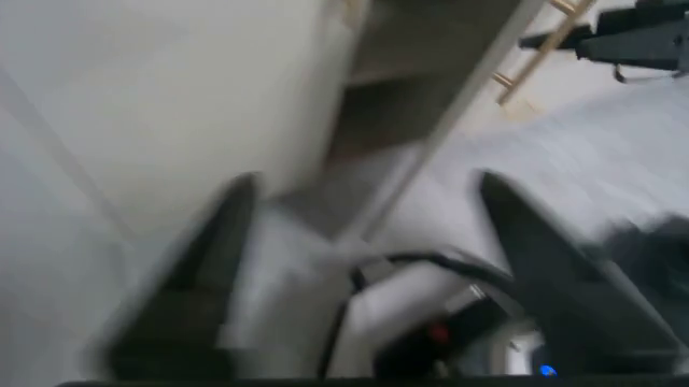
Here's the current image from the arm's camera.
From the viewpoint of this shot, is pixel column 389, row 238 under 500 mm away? nope
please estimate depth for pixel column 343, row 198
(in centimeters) 94.3
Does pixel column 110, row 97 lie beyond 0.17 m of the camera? yep
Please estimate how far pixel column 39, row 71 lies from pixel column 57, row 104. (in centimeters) 4.8
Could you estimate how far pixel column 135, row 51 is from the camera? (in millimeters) 381
